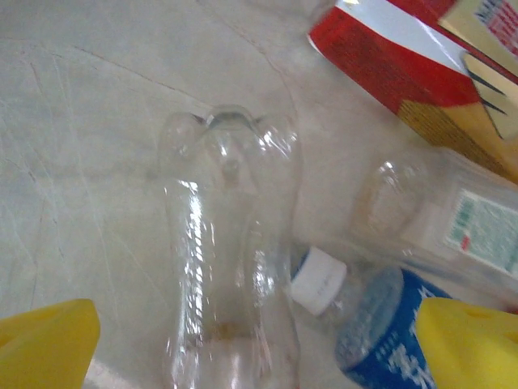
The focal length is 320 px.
Question: Along the camera's axes (x right, y down, z forward), how many mm is the green-and-white label from the gripper's fingertips in x, in y, and in z? Make each value positive if it lies on that axis's positive side of the fingertips.
Answer: (102, -19, 49)

